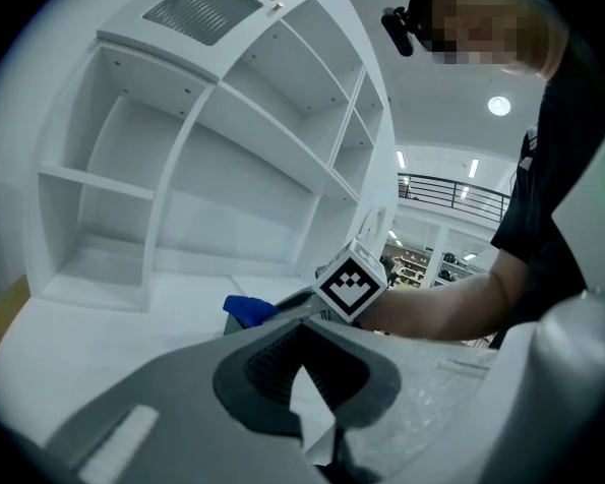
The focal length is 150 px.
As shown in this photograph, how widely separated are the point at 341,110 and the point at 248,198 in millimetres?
517

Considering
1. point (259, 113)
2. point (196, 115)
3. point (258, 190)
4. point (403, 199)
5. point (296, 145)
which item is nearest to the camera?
point (196, 115)

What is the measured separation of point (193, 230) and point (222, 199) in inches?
6.06

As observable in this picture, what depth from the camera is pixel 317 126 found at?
54.9 cm

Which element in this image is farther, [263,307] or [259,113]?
[259,113]

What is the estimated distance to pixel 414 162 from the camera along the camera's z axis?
12.515ft

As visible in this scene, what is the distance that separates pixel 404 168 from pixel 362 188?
482.7cm

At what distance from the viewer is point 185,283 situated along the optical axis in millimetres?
414

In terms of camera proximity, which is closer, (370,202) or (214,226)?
(214,226)

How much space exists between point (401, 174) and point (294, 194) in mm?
4781

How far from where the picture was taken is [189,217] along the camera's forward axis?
0.461 m

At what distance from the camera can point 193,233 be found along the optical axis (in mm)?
485

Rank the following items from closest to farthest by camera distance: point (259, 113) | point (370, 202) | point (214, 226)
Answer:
1. point (259, 113)
2. point (214, 226)
3. point (370, 202)

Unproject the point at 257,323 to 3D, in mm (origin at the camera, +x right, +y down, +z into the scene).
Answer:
(-73, 135, 228)

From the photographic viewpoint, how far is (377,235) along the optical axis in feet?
5.836

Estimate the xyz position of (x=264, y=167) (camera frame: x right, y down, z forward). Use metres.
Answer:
(-0.158, -0.317, 0.600)

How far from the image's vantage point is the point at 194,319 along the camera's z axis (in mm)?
295

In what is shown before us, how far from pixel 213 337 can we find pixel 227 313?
0.326ft

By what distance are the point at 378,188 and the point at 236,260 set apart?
1.518 m

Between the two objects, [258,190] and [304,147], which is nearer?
[304,147]

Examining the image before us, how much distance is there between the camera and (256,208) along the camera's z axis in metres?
0.637

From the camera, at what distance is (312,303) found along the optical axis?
7.94 inches

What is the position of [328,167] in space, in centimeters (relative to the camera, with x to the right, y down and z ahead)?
(9.2, -25.8, 49.6)
